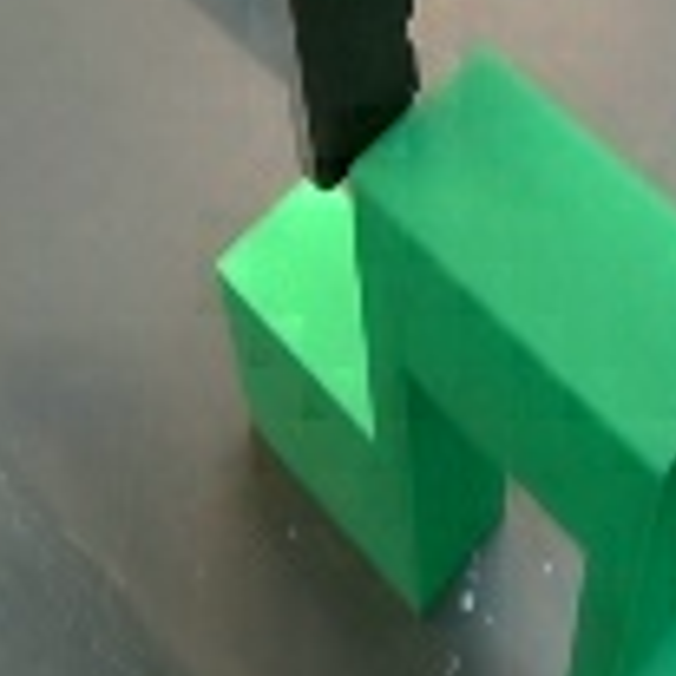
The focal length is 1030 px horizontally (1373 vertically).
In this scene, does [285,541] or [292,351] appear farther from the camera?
[285,541]

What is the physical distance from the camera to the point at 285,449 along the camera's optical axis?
0.252 meters

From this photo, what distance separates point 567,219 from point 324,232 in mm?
87

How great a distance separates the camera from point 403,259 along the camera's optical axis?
159 millimetres

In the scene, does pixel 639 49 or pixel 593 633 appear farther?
pixel 639 49

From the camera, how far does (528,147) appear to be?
6.29 inches

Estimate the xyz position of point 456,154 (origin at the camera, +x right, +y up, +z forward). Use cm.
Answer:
(1.9, 2.1, 16.1)

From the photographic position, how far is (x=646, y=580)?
0.149 meters

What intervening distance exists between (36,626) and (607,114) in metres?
0.192

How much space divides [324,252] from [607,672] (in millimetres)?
95

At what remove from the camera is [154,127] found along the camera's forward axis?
320 mm

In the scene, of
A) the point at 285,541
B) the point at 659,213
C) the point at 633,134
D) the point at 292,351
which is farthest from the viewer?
the point at 633,134

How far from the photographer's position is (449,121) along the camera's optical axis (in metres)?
0.164

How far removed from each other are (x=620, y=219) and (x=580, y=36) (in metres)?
0.183

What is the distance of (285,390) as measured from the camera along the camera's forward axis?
232mm

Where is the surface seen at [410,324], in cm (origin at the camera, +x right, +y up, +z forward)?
(1.2, 0.1, 16.7)

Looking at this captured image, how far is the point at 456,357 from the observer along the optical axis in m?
0.160

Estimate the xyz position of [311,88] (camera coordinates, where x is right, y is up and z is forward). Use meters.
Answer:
(-0.003, 0.029, 0.168)

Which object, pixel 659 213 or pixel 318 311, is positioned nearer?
pixel 659 213

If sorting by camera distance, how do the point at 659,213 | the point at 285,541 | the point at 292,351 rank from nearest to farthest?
the point at 659,213
the point at 292,351
the point at 285,541

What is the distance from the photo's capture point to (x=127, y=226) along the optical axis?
0.303 meters

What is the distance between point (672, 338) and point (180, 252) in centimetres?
18.1

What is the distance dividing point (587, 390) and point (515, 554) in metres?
0.108
